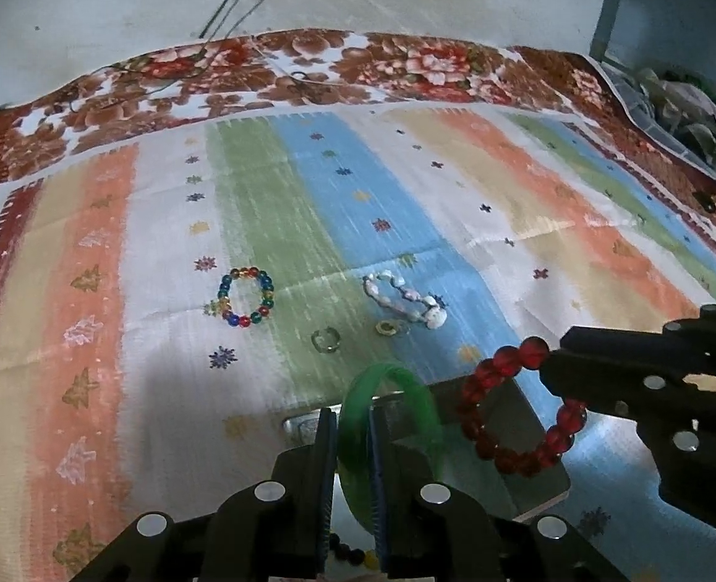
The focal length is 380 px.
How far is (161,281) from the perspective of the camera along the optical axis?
1.080 feet

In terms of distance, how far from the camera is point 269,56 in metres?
0.785

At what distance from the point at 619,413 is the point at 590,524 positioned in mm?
179

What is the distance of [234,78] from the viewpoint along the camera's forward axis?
71.4 centimetres

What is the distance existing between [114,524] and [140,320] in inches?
7.00

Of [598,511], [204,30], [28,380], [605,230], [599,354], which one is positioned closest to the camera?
[599,354]

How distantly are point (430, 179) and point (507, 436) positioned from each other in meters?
0.374

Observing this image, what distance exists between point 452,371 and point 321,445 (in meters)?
0.216

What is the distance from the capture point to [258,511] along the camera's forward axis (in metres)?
0.065

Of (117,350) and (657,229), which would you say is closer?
(117,350)

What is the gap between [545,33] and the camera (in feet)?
3.229

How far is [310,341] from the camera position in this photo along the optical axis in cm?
29.8

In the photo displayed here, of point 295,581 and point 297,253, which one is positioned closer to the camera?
point 295,581

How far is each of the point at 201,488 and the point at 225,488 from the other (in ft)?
0.054

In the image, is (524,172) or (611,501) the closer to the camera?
(611,501)

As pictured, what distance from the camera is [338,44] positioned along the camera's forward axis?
0.812m

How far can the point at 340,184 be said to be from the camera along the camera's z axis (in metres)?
0.460

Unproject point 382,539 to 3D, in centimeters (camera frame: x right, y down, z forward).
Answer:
(0.5, 5.0, 6.5)

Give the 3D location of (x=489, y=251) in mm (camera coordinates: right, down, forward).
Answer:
(143, -45, 397)

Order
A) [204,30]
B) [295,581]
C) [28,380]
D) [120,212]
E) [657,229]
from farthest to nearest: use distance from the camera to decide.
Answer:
[204,30], [657,229], [120,212], [28,380], [295,581]

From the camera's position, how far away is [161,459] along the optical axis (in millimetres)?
213

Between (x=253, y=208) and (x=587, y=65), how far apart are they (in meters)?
1.244

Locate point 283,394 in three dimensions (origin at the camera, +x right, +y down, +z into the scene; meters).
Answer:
(-0.054, 0.074, 0.263)
